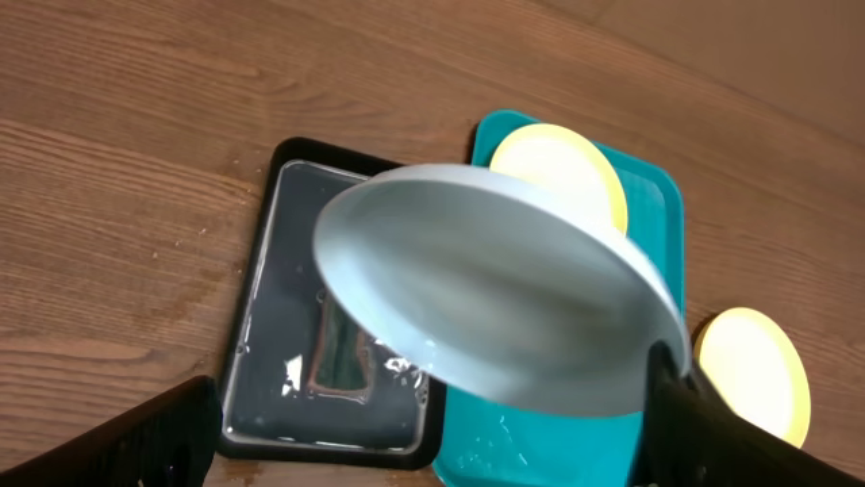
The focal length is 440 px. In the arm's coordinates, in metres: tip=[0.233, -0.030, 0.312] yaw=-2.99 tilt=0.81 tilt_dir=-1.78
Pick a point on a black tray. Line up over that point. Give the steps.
Black tray: pixel (277, 340)
Spot straight below the gripper: (304, 377)
Offset right in the image ≈ -0.025 m
Offset up in the image ≈ 0.031 m
Image right, in the arm's axes = (cos(yaw), sin(yaw)) = (cos(-2.99), sin(-2.99)) = (-0.989, -0.151)
Image up, in the arm's axes = (-sin(yaw), cos(yaw)) = (0.151, -0.989)
Move = offset right · image right + offset up · image up = -0.025 · (-0.989, -0.151) + 0.031 · (0.151, -0.989) = (0.029, -0.027) m
New position = tip + move = (0.233, -0.030) + (0.029, -0.027) = (0.262, -0.057) m
Distance to move = √(0.029² + (-0.027)²) = 0.040 m
Lined up before moving (within 0.02 m)? 0.040 ≥ 0.02, so no
